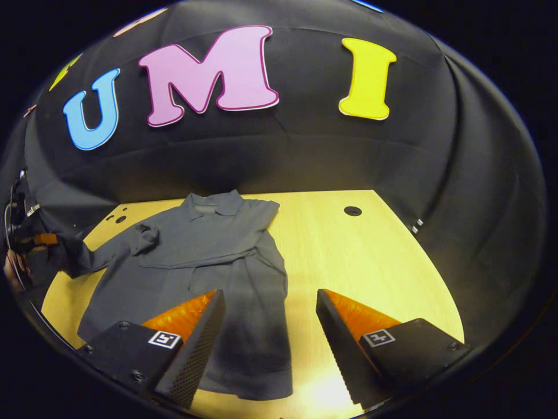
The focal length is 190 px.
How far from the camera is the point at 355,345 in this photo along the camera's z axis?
0.064 metres

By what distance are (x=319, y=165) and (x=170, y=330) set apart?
58.2 centimetres

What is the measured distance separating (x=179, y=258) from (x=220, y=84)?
1.590 ft

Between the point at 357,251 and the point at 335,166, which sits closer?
the point at 357,251

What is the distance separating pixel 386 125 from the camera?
1.466 feet

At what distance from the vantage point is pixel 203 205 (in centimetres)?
59.1

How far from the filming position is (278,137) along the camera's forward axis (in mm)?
480

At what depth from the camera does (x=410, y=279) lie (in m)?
0.304

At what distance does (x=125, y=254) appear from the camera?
36.9 cm

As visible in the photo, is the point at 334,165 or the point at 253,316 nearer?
the point at 253,316

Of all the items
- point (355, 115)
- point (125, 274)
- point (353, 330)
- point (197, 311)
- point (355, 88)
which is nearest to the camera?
point (353, 330)

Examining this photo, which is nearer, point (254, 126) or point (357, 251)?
point (357, 251)

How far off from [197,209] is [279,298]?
0.429 meters

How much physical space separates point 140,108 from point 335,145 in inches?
23.03

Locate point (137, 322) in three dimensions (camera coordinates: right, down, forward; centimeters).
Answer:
(-27.2, 24.9, 21.5)

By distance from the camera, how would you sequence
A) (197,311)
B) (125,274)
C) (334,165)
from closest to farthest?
(197,311)
(125,274)
(334,165)

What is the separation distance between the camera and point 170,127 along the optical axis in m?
0.408

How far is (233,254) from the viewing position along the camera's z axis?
0.371 metres

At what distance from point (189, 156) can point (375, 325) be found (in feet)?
1.947

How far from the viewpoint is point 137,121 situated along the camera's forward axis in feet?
1.189

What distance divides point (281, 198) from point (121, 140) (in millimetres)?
593

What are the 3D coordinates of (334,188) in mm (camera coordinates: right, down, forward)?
(201, -85, 649)

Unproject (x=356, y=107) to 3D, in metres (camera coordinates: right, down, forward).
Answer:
(0.215, -0.314, 0.407)
